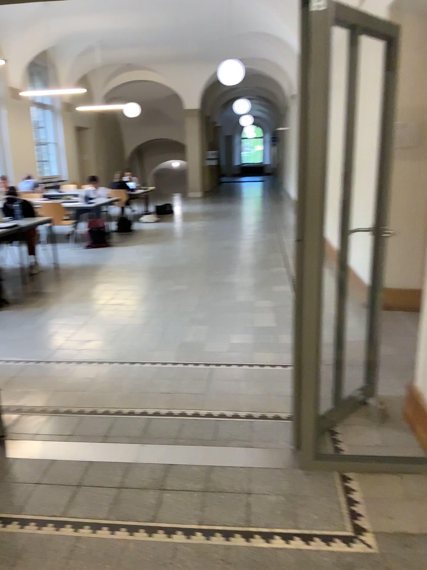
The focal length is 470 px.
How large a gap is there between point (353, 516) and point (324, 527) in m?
0.15

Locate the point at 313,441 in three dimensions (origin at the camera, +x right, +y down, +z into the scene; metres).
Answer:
(0.50, 0.80, 2.36)

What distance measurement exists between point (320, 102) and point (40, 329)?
3.32 metres

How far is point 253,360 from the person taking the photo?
3523 millimetres

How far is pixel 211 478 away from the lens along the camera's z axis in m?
2.25

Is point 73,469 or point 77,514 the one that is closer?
point 77,514

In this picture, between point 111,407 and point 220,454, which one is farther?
point 111,407

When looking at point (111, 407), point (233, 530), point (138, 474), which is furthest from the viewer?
point (111, 407)

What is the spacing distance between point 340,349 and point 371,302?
1.08 feet

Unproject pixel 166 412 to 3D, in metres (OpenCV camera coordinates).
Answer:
(-0.27, 0.80, 2.84)

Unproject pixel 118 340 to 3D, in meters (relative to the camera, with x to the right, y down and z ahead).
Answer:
(-0.80, 0.52, 3.99)

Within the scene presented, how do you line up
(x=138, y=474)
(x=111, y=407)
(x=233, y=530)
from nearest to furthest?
(x=233, y=530) → (x=138, y=474) → (x=111, y=407)

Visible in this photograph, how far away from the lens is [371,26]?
75.6 inches

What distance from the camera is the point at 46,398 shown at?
304 cm

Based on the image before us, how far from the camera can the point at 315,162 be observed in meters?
1.98

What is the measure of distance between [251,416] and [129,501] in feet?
2.97

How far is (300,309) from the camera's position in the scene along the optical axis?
2.17 metres

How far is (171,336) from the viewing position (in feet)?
13.3

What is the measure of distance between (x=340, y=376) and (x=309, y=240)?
79 centimetres

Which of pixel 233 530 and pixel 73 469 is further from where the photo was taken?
pixel 73 469

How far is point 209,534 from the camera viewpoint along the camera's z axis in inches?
75.4

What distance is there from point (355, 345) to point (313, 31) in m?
1.62

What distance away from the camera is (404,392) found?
7.75ft
